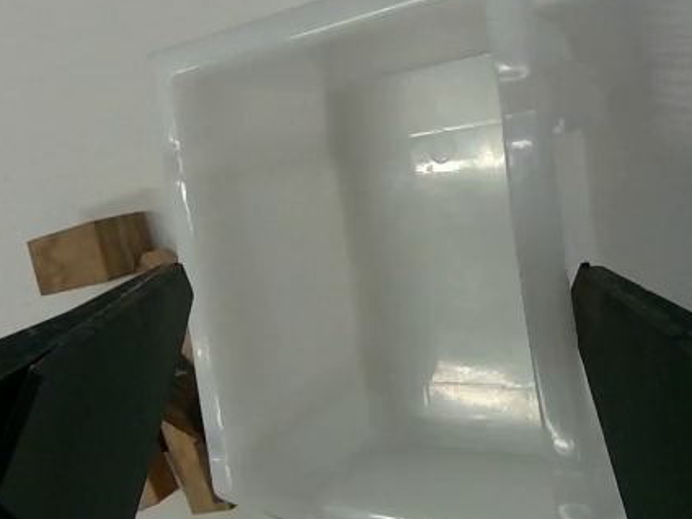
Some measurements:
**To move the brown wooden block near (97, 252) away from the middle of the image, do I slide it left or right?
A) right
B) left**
B

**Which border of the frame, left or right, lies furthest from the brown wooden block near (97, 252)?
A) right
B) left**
A

